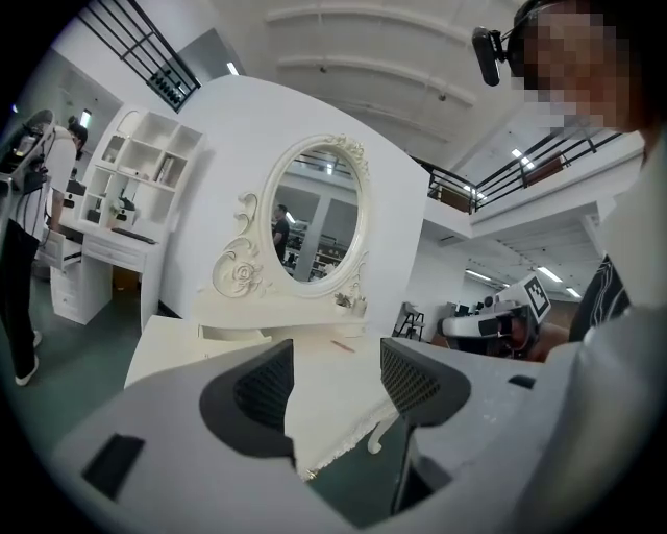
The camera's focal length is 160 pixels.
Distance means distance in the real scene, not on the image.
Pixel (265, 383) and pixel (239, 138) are 613 millimetres apart.
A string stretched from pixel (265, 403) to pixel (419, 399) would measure 71 millimetres.
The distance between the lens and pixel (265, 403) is 58 millimetres.
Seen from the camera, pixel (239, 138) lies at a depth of 369 millimetres.
